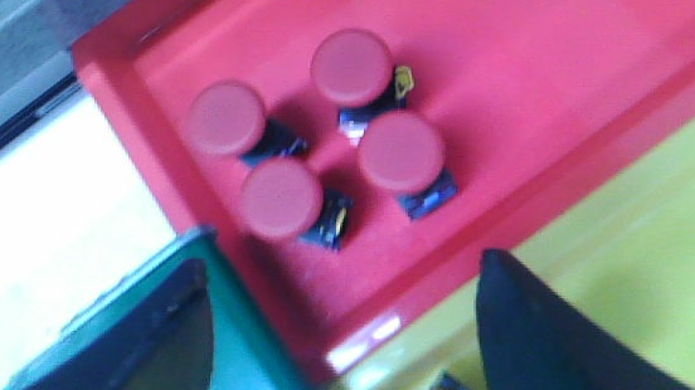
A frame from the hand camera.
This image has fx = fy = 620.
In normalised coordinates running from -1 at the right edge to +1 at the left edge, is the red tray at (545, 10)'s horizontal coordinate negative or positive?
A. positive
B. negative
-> B
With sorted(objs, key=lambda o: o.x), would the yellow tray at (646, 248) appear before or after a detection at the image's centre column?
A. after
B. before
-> A
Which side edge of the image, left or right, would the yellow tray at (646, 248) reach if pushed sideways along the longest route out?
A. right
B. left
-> B
